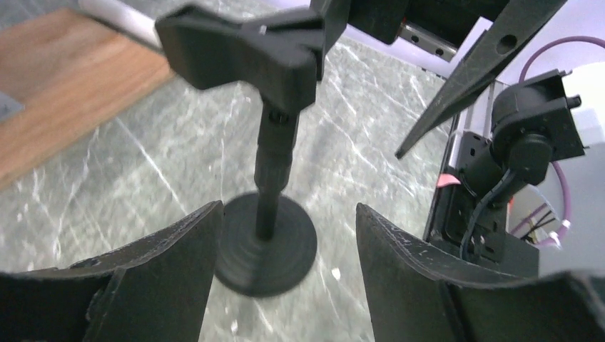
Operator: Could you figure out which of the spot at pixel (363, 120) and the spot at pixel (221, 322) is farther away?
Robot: The spot at pixel (363, 120)
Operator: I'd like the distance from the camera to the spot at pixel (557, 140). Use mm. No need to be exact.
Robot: 282 millimeters
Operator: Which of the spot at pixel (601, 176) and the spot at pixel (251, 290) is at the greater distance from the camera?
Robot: The spot at pixel (601, 176)
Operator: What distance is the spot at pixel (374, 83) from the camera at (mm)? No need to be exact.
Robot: 507 millimeters
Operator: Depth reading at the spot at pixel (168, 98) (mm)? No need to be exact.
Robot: 409 millimeters
